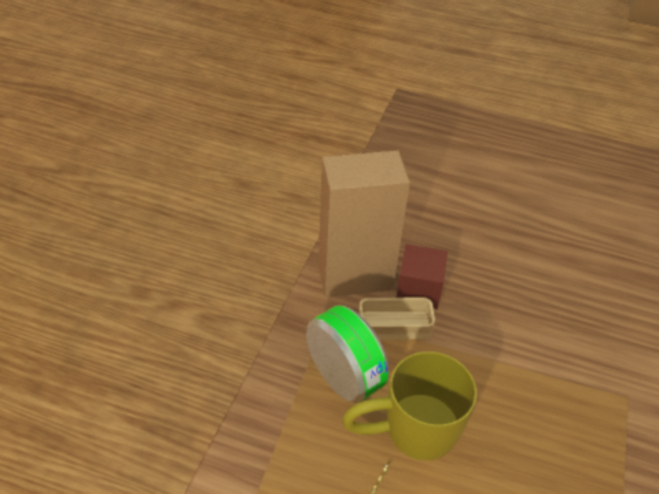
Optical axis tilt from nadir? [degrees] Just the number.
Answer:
42
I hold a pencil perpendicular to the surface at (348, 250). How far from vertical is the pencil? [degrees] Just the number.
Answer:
90
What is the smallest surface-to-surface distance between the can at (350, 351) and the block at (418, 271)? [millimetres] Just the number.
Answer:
84
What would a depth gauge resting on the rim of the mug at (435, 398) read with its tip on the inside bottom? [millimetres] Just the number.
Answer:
63
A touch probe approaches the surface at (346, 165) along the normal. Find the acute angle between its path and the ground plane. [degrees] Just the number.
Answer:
90
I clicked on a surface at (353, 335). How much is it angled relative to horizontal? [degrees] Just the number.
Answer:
12
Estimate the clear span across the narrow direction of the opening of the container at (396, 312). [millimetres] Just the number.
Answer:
31
